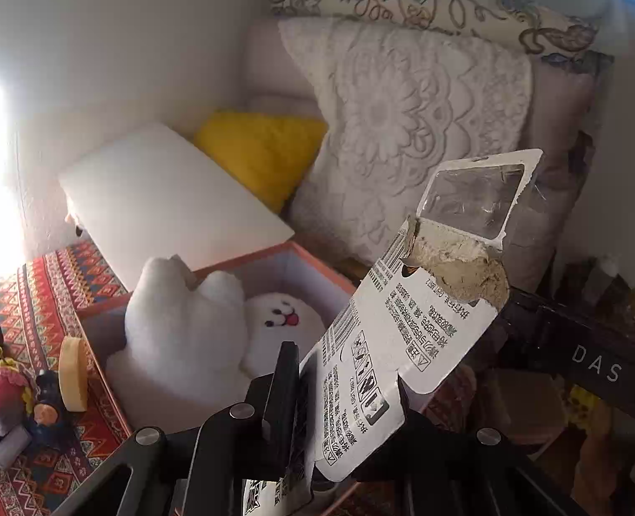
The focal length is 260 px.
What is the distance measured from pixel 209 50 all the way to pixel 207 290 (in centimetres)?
72.9

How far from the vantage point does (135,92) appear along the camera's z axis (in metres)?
0.509

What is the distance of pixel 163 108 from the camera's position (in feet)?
1.974

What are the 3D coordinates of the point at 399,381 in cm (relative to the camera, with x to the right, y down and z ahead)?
(2.1, 3.1, 6.2)

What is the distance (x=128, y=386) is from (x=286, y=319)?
22.4 cm

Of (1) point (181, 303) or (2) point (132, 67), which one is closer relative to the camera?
(1) point (181, 303)

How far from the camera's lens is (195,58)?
0.574m

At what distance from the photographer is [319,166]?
65.0cm

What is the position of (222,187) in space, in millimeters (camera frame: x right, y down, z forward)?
(-217, -161, 584)

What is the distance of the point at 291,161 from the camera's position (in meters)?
0.637

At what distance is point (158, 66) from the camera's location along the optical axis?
0.514 m

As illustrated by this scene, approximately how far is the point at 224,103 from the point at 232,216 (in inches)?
17.99

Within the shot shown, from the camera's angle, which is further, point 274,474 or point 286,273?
point 286,273

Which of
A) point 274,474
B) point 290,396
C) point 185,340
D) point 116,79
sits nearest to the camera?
point 274,474

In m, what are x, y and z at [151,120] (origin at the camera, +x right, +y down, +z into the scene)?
(-0.464, -0.387, 0.594)

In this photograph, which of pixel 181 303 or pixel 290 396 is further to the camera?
pixel 181 303

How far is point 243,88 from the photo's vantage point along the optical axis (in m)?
0.746

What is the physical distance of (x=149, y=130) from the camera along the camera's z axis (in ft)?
1.994

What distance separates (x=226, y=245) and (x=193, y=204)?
0.436ft

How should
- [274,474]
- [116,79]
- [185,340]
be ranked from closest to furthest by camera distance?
[274,474]
[185,340]
[116,79]

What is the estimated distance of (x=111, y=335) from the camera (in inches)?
10.26

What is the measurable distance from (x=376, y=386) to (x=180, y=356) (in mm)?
249

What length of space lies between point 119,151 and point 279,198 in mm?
474
